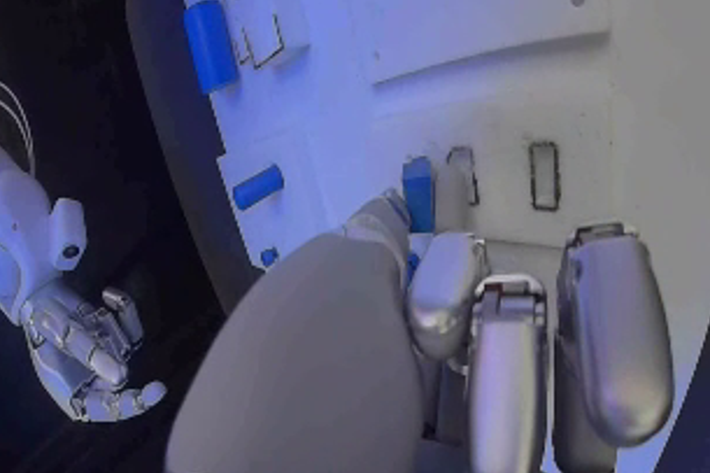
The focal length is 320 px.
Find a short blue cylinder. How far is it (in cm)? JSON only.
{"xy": [206, 24], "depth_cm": 18.6}
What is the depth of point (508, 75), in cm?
11.2
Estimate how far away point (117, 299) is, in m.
0.254
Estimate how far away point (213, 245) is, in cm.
39.8
